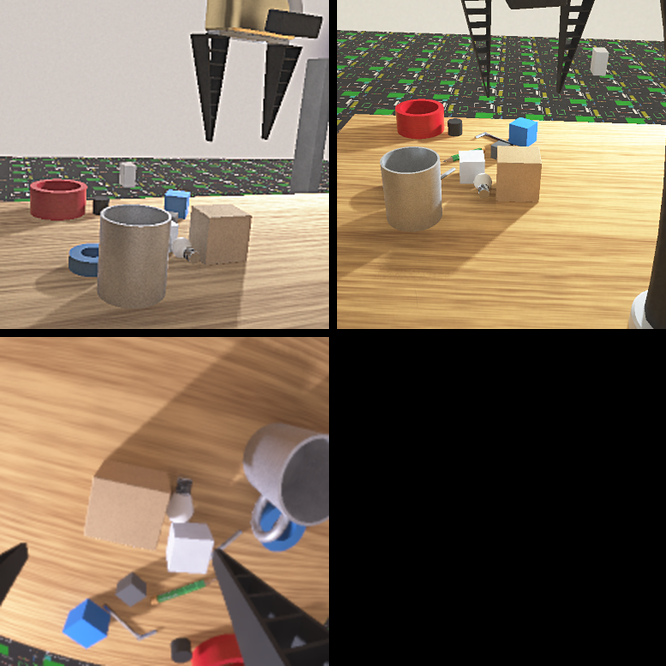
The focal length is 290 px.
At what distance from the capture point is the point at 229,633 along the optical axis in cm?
39.2

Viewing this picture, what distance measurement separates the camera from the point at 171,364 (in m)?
0.263

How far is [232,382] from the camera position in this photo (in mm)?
272

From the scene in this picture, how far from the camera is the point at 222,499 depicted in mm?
316

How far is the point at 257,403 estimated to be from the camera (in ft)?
0.923

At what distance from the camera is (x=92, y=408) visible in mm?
274

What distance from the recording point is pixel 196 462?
30.0 cm

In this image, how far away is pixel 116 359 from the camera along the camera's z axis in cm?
25.8

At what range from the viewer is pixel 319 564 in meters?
0.361
